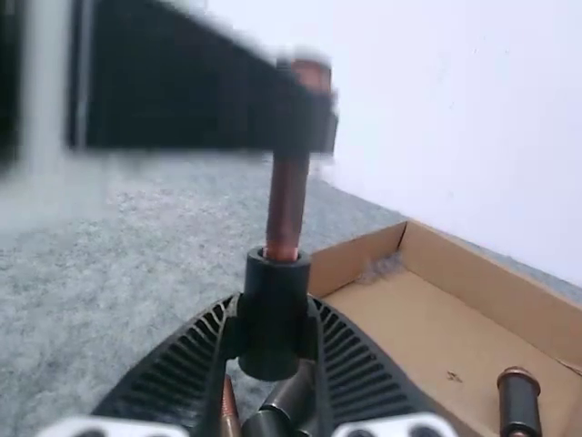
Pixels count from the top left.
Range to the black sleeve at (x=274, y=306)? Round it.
0.11 m
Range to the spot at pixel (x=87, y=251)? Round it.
0.31 m
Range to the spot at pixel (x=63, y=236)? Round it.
0.33 m
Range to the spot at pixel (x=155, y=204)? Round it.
0.41 m
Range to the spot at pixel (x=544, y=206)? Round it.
0.42 m
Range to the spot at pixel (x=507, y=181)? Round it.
0.44 m
